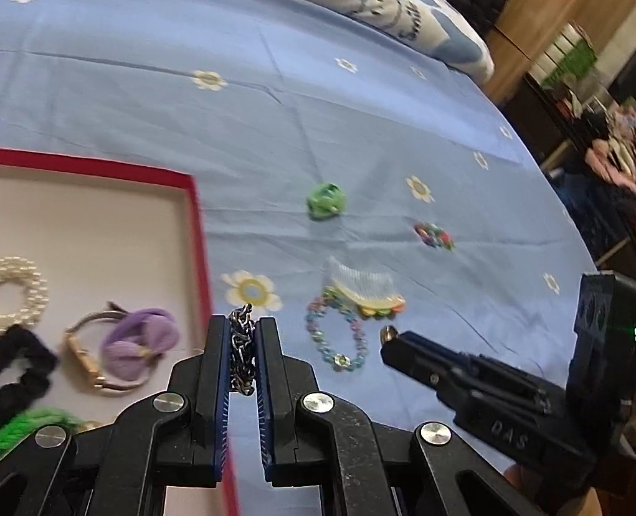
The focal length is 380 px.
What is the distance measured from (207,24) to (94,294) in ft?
1.646

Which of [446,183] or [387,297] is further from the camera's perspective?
[446,183]

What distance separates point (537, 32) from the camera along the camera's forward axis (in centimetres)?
169.3

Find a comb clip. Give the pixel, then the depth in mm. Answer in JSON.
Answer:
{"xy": [361, 289], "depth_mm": 370}

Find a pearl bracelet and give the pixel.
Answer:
(9,295)

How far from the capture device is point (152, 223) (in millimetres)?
292

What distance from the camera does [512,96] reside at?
1972 mm

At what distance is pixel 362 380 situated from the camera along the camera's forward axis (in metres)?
0.311

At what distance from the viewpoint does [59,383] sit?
189mm

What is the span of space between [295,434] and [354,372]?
0.810ft

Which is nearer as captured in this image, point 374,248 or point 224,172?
point 224,172

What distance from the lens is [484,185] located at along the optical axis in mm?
694

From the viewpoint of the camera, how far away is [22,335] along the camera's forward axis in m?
0.174

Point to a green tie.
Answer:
[22, 435]

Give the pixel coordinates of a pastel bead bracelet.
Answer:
(336, 332)

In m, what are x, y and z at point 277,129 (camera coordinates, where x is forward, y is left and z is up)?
(0.447, 0.046, 0.156)

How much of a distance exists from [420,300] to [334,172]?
182 mm

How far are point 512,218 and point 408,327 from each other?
17.48 inches

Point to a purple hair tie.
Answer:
(140,335)

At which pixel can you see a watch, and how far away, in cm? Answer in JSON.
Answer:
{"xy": [87, 360], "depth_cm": 18.8}

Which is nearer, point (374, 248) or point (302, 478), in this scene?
point (302, 478)

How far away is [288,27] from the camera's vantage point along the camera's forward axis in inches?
26.24

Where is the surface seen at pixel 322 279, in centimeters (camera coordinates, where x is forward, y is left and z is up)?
(35.4, -0.4, -1.9)
